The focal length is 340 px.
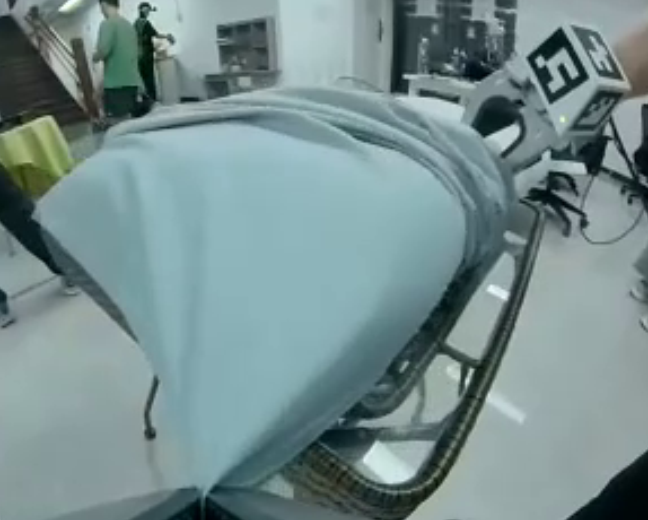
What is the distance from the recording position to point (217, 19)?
154.50 inches

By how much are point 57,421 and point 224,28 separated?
4.717m

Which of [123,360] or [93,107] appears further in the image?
[93,107]

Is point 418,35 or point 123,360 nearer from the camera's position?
point 123,360

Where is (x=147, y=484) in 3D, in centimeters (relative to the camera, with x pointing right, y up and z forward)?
(-41.6, -57.4, 66.2)

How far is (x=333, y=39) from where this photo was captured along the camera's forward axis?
172.58 inches

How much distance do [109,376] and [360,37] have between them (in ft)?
18.040

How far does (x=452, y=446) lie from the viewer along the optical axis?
0.716 ft

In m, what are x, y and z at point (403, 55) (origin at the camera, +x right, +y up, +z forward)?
(1.448, 3.357, 5.632)

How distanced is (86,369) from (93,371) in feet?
0.101

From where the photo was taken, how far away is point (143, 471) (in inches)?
27.11

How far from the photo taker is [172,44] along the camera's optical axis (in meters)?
4.461

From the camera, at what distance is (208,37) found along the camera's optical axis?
4100 millimetres

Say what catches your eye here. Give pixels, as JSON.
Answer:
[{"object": "pillowcase", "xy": [281, 263]}]

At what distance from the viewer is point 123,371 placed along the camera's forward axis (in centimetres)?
95.3

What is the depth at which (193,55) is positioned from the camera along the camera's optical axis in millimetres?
4377

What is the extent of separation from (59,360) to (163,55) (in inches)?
200.40

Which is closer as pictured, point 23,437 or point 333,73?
point 23,437
